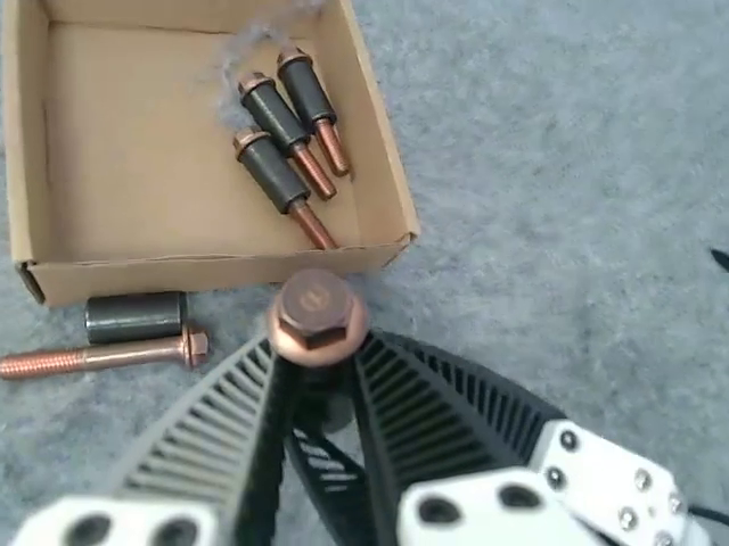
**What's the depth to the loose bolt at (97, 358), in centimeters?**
It's roughly 20.2 cm from the lens.

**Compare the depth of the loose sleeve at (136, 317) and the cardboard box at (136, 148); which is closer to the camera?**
The loose sleeve is the nearer one.

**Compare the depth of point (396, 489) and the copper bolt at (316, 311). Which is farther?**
The copper bolt at (316, 311), by depth.

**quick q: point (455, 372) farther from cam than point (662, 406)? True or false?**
False

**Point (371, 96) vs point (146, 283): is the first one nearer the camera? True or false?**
False

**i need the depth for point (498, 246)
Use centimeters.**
Roughly 28.8 cm.

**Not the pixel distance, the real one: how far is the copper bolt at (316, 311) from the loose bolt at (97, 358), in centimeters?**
That's roughly 13.2 cm.

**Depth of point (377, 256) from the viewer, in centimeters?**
It's 23.8 cm away.

